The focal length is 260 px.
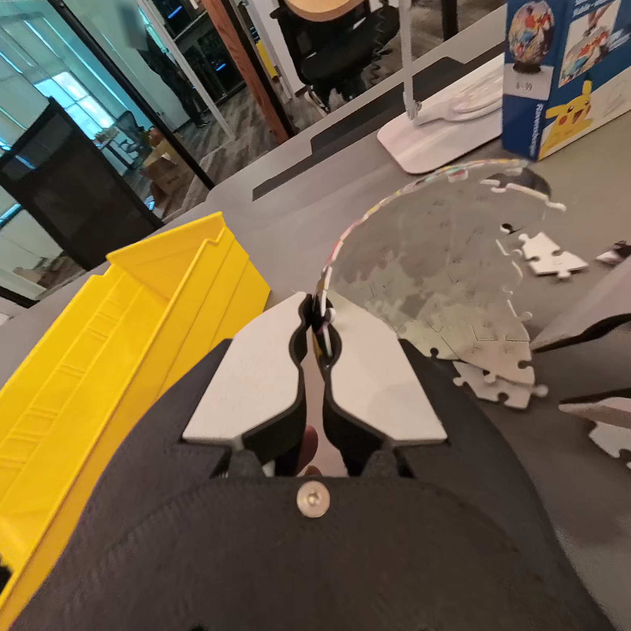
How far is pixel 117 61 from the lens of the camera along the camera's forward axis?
4180 millimetres

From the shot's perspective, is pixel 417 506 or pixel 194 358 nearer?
pixel 417 506

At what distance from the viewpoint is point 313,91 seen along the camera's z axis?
7.094 feet

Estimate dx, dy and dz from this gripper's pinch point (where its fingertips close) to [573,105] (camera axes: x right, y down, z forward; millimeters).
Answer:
(202, -154, 64)

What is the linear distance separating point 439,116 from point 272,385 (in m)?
0.412

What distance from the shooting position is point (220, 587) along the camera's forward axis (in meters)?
0.039

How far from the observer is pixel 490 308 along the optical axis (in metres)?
0.169

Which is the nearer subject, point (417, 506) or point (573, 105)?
point (417, 506)

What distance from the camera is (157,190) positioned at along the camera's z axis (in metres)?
3.477

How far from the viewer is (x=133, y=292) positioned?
0.358 metres

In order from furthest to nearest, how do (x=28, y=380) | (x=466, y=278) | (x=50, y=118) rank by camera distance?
(x=50, y=118) → (x=28, y=380) → (x=466, y=278)

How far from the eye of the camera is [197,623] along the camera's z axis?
3.6 cm

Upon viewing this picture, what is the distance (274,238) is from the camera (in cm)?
37.8

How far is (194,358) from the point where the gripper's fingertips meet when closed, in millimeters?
126

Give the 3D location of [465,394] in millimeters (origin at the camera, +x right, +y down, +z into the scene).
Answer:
(42, 22, 74)

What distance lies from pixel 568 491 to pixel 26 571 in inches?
10.07

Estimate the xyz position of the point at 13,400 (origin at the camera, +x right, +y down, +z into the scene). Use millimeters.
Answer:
(-296, 83, 260)

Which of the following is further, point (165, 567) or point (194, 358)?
point (194, 358)

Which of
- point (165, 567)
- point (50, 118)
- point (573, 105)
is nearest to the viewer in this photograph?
point (165, 567)

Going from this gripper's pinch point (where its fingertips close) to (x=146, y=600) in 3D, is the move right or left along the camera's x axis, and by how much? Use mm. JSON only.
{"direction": "left", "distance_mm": 25}

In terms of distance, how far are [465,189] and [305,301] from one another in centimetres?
9.4

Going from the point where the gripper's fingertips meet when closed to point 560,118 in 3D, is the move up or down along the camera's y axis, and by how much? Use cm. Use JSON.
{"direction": "up", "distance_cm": 14.8}

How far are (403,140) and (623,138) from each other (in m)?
0.211

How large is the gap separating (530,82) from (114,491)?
336mm

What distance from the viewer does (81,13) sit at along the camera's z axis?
377.0 cm

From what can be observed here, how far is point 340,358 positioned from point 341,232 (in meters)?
0.256

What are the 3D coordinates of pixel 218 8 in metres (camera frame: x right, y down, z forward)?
(-0.668, -2.106, 1.815)
